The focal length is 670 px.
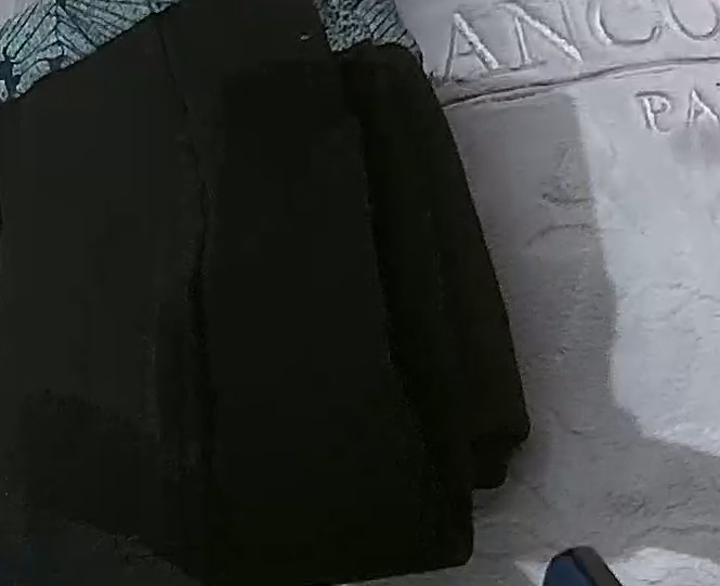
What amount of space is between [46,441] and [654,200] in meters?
0.173

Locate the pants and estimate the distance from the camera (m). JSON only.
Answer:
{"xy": [148, 321], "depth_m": 0.144}

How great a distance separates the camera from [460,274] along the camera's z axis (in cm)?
15.1

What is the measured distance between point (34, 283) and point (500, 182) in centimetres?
13.2

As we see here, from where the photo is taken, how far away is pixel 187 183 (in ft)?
0.494

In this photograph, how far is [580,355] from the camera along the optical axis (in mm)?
165

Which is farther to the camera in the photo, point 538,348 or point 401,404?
point 538,348

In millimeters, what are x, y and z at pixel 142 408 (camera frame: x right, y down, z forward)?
(-48, 26, 141)

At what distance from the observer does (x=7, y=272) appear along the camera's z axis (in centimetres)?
17.2

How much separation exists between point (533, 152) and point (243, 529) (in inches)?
4.97

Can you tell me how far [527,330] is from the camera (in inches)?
6.73

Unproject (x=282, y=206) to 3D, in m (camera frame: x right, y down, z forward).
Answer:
(-0.017, -0.019, 0.144)

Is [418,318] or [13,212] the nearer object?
[418,318]

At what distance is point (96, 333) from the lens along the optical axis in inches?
5.97

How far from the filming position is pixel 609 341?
16.3 cm

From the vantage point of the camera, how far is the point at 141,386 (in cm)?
14.2

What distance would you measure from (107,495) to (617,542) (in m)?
0.126
